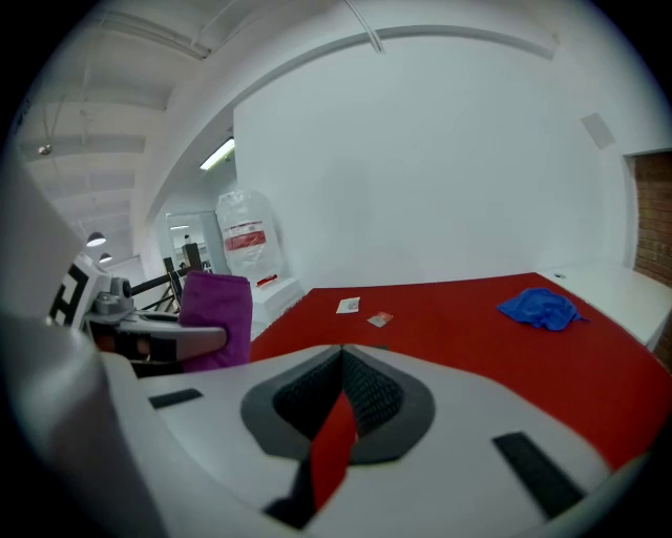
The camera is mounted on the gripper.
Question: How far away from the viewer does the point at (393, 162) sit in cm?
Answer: about 59.4 cm

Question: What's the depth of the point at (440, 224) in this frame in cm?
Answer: about 60.6 cm

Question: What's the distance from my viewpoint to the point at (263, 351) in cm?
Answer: about 43.4 cm

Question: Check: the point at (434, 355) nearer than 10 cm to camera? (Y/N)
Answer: N

